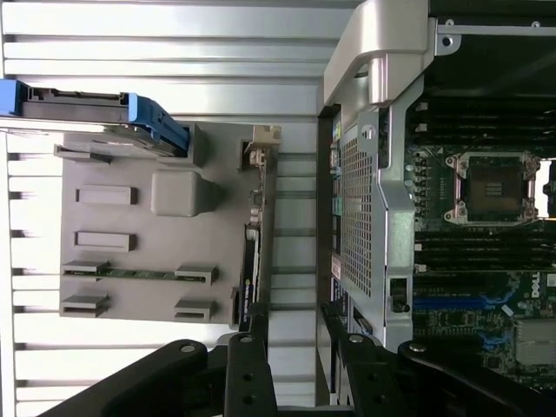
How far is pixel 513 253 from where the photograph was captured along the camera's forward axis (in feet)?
1.137

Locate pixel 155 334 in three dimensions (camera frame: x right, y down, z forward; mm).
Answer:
(-128, 129, 359)

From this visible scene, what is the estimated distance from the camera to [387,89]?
0.194 m

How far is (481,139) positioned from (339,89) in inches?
7.03

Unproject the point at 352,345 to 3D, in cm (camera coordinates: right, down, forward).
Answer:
(2.4, 4.1, 10.7)

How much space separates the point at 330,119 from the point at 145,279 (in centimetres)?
23.8

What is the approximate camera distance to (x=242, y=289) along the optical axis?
0.281 metres

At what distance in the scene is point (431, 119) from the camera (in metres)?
0.336

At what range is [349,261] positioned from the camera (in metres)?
0.274

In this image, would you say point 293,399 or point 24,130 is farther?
point 293,399

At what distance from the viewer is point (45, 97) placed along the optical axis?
0.196 meters

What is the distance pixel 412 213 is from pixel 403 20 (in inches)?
4.22

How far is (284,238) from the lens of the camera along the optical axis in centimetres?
36.1

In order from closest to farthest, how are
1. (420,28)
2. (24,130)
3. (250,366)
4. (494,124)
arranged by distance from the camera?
(250,366) < (420,28) < (24,130) < (494,124)

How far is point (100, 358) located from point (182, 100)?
286mm

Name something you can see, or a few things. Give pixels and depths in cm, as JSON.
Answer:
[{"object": "gpu", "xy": [251, 252], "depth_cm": 27.8}]

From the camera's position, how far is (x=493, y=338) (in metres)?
0.347

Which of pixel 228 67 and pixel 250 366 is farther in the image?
pixel 228 67
